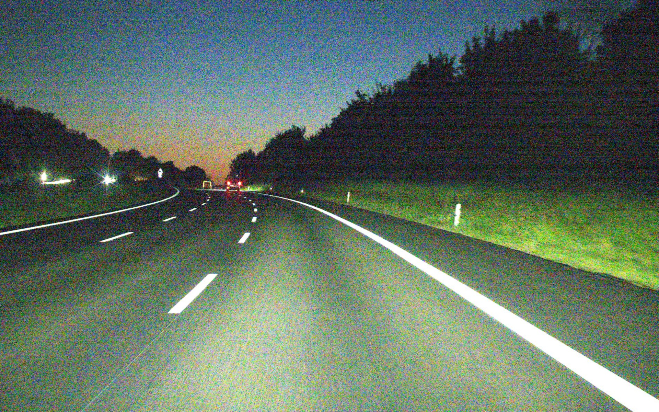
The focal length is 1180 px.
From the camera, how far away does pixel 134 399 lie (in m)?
8.49

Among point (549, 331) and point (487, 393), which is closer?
point (487, 393)

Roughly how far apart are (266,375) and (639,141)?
85.1 feet

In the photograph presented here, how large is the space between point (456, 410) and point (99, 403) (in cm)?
251

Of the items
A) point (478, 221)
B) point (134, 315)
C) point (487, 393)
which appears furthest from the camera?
point (478, 221)

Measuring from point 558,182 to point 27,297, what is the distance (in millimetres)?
26577

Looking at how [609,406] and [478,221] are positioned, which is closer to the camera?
[609,406]

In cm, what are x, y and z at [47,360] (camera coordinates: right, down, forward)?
(-246, 139, 1034)

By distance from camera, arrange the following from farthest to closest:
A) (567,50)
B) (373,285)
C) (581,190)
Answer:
(567,50) → (581,190) → (373,285)

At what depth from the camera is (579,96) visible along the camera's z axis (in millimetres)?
42239

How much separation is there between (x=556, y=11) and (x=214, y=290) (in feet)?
166

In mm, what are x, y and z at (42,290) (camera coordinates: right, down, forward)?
(-4180, 1291, 17239)

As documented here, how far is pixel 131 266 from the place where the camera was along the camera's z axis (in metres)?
22.3

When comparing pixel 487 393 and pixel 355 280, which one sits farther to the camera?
pixel 355 280

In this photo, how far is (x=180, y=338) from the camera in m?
12.0

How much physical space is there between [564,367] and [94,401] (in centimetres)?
406

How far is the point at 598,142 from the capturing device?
3918cm

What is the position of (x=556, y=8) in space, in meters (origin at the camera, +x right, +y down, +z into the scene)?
(12.54, -10.55, 64.42)

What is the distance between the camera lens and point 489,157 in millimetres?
58349

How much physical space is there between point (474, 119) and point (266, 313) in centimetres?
5795

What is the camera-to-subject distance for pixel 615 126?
3505 centimetres

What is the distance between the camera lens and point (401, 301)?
15741mm

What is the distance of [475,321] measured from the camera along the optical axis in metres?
13.5
